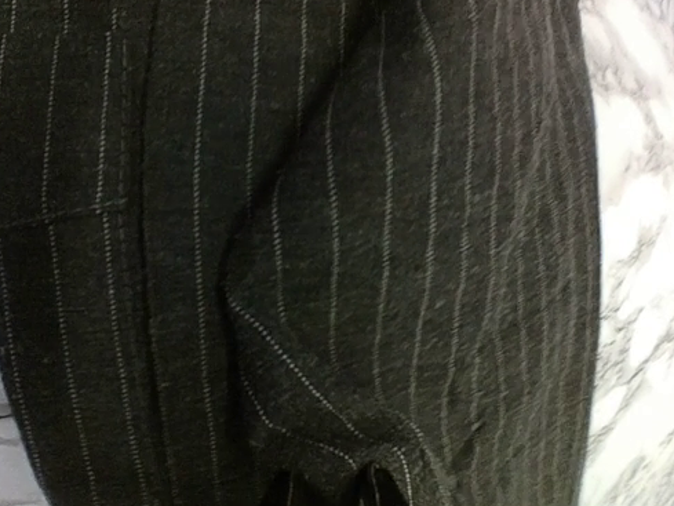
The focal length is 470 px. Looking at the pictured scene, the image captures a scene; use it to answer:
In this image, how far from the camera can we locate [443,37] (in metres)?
0.092

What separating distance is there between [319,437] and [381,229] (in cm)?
5.0

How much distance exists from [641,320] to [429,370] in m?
0.238

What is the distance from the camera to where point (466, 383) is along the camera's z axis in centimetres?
13.8

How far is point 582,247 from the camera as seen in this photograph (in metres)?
0.165

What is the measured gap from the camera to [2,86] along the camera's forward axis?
0.232ft

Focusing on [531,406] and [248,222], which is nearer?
[248,222]

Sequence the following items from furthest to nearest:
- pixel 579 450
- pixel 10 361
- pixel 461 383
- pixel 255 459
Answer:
pixel 579 450, pixel 461 383, pixel 255 459, pixel 10 361

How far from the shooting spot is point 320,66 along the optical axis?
3.99 inches

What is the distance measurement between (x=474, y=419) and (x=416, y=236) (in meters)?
0.078

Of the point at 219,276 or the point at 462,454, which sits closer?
the point at 219,276

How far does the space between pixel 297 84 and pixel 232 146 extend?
2.1 cm

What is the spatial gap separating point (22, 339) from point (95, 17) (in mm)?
67

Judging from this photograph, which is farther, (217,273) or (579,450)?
(579,450)

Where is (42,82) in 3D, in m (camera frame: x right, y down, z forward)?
(-0.058, -0.034, 0.075)

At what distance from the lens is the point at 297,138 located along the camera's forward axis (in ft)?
0.331

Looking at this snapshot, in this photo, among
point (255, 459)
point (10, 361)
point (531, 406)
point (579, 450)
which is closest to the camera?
point (10, 361)

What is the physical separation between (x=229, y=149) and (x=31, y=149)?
0.135 ft

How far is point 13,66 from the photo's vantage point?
0.071 meters

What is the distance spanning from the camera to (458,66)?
0.096 m

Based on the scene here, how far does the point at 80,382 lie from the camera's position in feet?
0.273

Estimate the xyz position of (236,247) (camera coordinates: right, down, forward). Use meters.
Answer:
(-0.021, -0.001, 0.095)

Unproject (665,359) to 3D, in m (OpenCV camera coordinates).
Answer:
(0.283, 0.092, 0.326)
